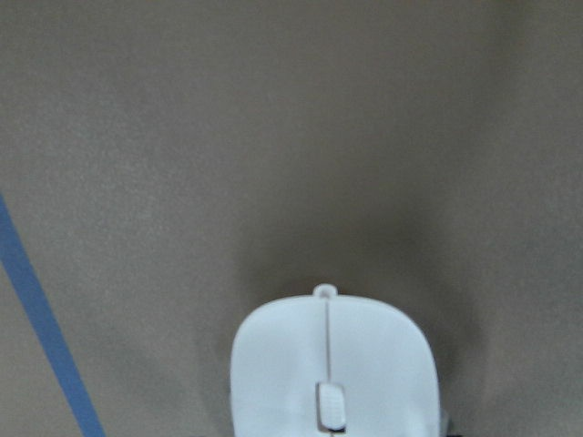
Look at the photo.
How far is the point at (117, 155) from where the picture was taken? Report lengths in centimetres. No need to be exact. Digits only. 11
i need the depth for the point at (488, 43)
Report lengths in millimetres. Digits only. 88
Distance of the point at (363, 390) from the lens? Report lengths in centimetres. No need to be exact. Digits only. 11
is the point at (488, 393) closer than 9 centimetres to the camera Nope
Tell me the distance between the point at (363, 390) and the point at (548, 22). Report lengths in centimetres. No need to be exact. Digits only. 10
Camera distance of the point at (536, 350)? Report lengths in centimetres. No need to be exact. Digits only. 12
